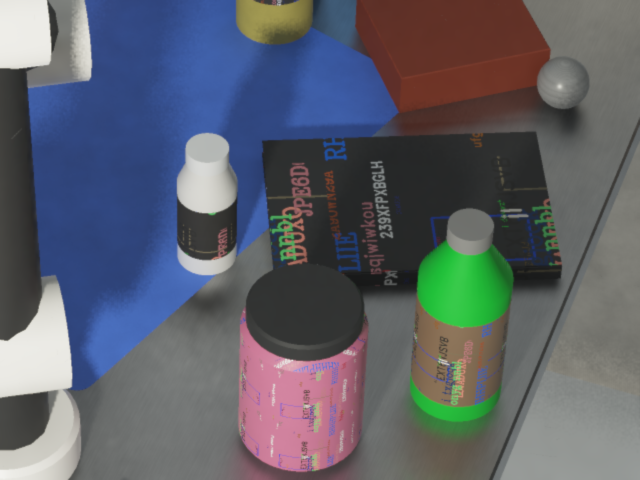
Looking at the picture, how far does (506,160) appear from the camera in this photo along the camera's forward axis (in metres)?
2.143

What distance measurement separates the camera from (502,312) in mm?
1919

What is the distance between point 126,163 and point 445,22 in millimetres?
272

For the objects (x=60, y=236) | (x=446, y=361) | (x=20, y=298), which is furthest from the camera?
(x=60, y=236)

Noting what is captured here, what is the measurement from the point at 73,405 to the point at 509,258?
0.344 meters

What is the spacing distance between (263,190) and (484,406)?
0.868 feet

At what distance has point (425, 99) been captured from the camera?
2193 millimetres

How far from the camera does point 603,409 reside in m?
2.938

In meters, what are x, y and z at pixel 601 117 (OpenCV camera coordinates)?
(0.213, -0.093, 2.199)

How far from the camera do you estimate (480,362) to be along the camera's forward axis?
6.363 feet

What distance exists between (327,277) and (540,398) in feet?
3.542

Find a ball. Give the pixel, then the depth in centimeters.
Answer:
(563,82), 217.6 centimeters

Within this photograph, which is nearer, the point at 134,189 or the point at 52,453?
the point at 52,453

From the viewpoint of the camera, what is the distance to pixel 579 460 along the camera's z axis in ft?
9.480

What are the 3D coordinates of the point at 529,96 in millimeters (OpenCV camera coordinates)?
(160, -109, 2213)

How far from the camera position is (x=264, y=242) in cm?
209.4

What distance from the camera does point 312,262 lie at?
2.062 metres

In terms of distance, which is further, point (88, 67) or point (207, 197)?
point (207, 197)
